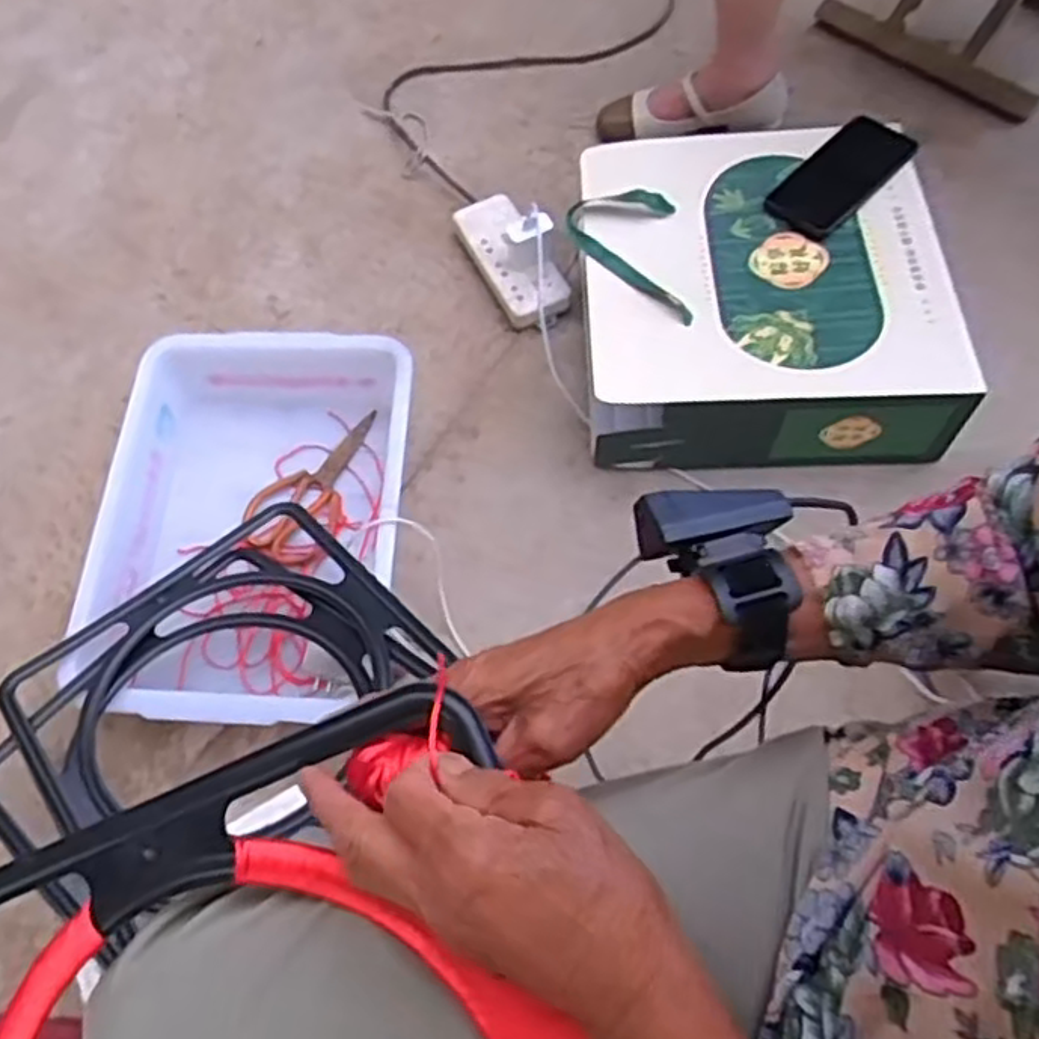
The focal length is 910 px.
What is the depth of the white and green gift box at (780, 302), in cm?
99.6
